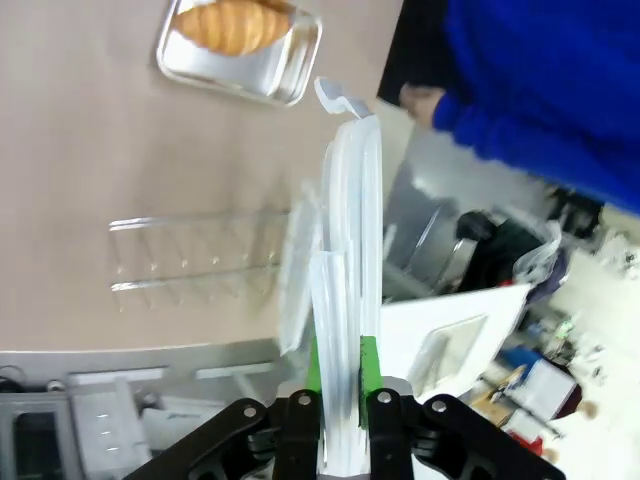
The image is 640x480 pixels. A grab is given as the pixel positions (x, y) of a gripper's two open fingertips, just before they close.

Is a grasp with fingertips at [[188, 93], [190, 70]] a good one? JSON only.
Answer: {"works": true}

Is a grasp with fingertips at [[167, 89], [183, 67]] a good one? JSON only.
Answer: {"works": true}

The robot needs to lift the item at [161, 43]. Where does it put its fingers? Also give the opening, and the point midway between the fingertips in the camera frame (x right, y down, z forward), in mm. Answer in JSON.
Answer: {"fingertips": [[186, 94], [203, 72]], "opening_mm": 34, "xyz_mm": [-148, -197, 384]}

